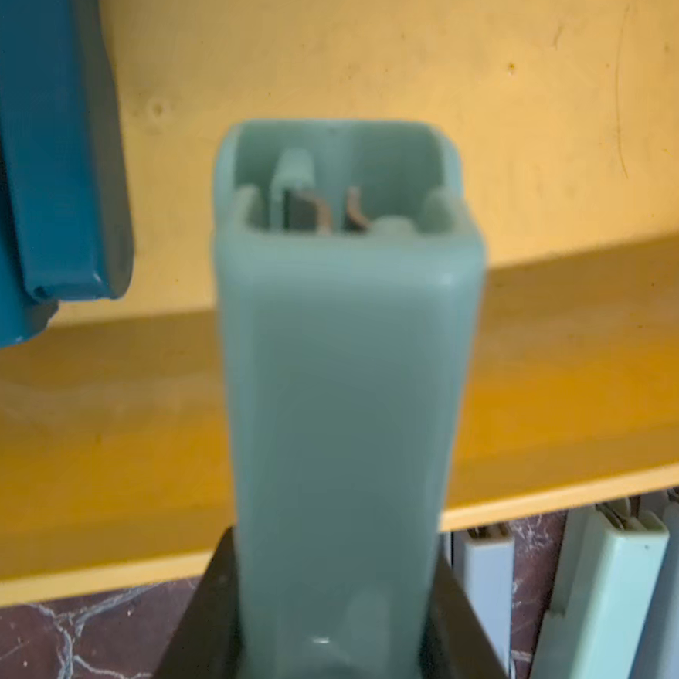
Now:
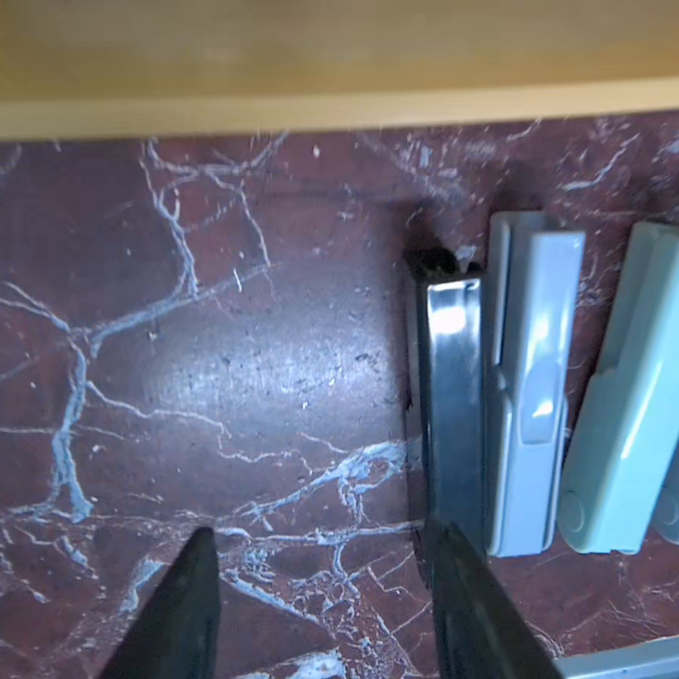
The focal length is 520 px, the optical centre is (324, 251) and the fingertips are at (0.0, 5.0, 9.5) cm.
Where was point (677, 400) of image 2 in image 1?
[619, 662]
